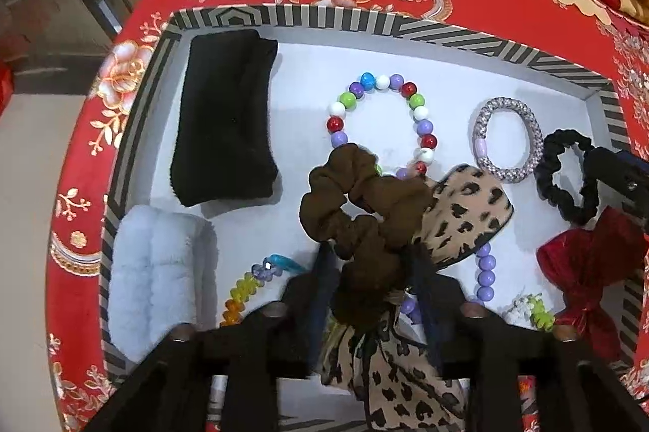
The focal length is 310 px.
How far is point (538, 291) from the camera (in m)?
0.172
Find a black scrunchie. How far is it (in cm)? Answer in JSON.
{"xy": [561, 139], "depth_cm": 19.2}
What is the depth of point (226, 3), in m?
0.199
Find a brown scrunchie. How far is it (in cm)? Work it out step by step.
Pixel: (373, 244)
Edge pixels: (300, 219), (400, 251)
Size in pixels = √((400 - 300)² + (251 - 219)²) = 105 px
Physical size ≈ 4.2 cm
Depth = focal length × physical size / size in pixels = 310 × 4.2 / 105 = 12.4 cm
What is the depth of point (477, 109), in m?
0.199
